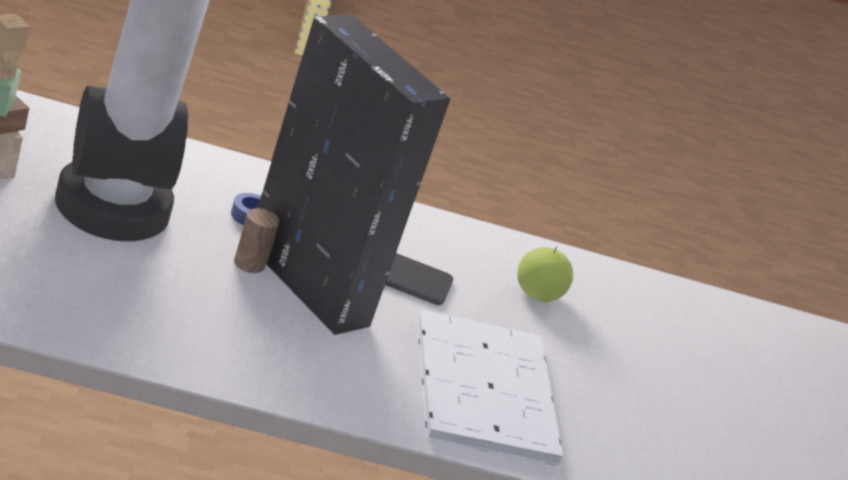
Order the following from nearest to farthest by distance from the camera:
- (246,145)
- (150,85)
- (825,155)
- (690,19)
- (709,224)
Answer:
(150,85), (246,145), (709,224), (825,155), (690,19)

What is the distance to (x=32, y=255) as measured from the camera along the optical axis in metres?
1.957

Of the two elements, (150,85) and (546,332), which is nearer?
(150,85)

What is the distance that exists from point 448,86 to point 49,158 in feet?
7.518

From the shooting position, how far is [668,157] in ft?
14.386

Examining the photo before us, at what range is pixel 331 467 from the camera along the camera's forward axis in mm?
2989

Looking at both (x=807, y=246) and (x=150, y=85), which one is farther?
(x=807, y=246)

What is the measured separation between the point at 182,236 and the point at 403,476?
106.5 cm

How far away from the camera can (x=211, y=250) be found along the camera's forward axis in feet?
6.797

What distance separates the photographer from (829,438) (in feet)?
6.999

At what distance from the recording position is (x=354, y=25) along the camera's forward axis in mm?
1956

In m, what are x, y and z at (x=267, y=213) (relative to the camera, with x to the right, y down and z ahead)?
(-0.184, -0.031, 2.047)

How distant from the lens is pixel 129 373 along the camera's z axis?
183.5 centimetres

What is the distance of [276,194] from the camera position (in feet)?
6.707

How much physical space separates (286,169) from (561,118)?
95.60 inches

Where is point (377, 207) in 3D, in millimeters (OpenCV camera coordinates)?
(-51, -36, 1910)

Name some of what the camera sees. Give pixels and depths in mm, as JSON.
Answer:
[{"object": "book", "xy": [487, 388], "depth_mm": 1979}, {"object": "cylinder", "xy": [256, 240], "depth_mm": 2031}]

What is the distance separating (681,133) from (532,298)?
2426mm
